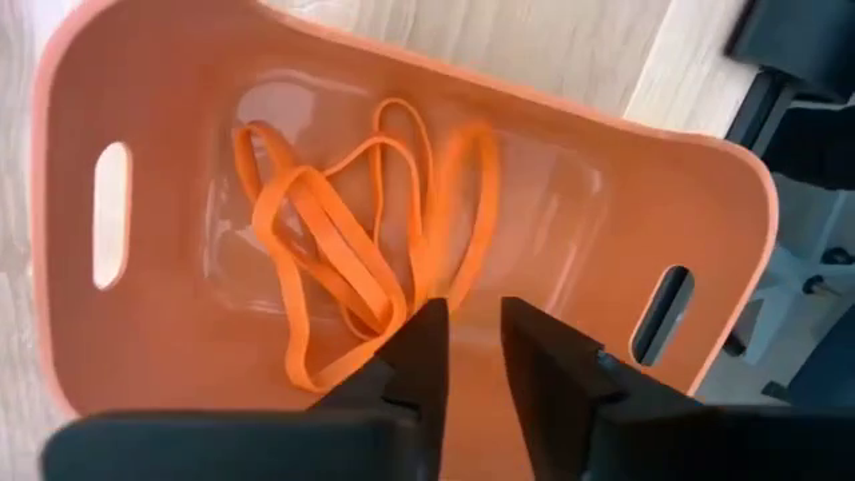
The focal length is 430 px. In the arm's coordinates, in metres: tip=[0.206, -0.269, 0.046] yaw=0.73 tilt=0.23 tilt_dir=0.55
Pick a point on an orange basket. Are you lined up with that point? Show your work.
Orange basket: at (400, 201)
Going straight down, the gripper lands at: (434, 256)
Error right in the image ≈ -0.009 m
Error up in the image ≈ 0.018 m
Image right, in the arm's axes = (cos(yaw), sin(yaw)) = (cos(0.73), sin(0.73)) = (0.745, 0.667)
Image up, in the arm's axes = (-sin(yaw), cos(yaw)) = (-0.667, 0.745)
Move = error right · image right + error up · image up = -0.009 · (0.745, 0.667) + 0.018 · (-0.667, 0.745) = (-0.019, 0.007) m
Target = tip + move = (0.206, -0.269) + (-0.019, 0.007) = (0.187, -0.262) m
Length of the move = √((-0.019)² + 0.007²) = 0.02025 m
Lined up (within 0.02 m)? 0.02025 ≥ 0.02, so no
